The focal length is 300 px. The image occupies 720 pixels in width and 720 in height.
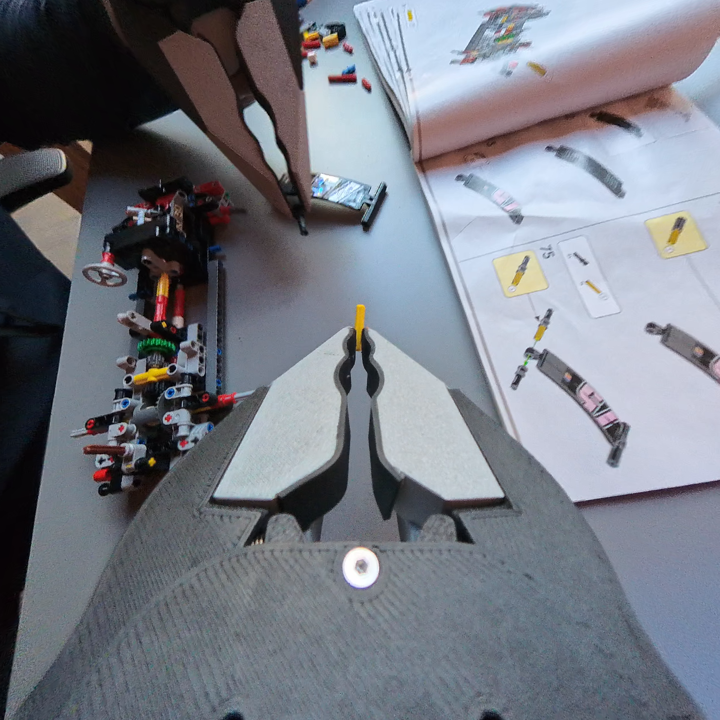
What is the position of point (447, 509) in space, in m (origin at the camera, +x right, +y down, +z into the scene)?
(0.018, 0.031, 0.063)

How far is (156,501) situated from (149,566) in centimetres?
1.3

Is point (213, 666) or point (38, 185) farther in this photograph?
point (38, 185)

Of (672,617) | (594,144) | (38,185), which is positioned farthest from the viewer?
(38,185)

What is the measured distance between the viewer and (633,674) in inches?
1.64

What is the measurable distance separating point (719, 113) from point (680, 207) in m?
0.096

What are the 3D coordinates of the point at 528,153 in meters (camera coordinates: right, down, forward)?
(0.126, -0.154, 0.226)

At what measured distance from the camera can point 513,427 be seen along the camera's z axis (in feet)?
0.547

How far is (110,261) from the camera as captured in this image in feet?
0.697

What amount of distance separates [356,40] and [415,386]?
0.425 meters

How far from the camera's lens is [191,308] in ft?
0.804

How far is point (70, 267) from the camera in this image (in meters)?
1.363

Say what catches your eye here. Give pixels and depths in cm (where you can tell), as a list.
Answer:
- open instruction booklet (584, 272): 18.7 cm
- thin yellow axle (360, 325)

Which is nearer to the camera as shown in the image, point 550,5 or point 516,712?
point 516,712

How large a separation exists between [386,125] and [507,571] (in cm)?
33.4

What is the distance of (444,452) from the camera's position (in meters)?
0.075

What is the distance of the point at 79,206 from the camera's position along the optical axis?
0.900 m

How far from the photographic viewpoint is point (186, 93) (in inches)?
6.58
